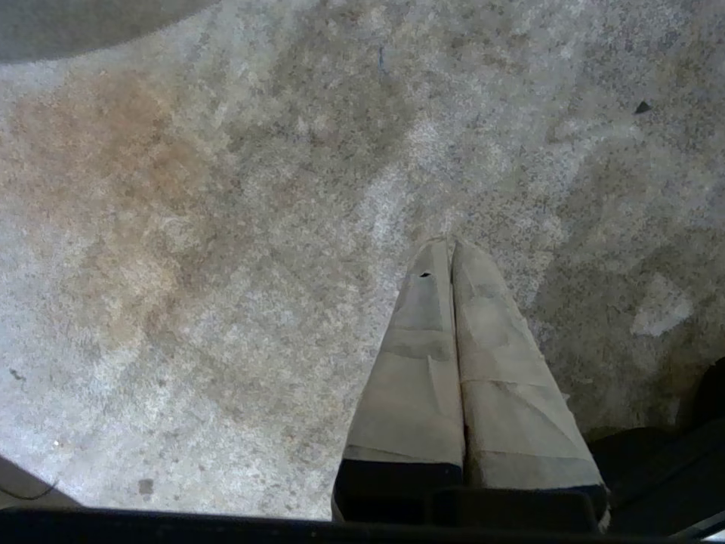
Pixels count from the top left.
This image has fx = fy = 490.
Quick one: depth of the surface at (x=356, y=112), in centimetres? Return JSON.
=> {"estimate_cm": 47.2}
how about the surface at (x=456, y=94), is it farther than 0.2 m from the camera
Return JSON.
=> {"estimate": true}
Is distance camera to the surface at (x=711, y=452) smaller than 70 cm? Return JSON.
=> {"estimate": true}
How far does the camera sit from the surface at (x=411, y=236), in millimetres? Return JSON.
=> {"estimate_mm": 491}
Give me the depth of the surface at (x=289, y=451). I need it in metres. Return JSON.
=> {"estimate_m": 0.556}
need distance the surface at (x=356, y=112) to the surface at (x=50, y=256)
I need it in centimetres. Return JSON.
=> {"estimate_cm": 35.6}
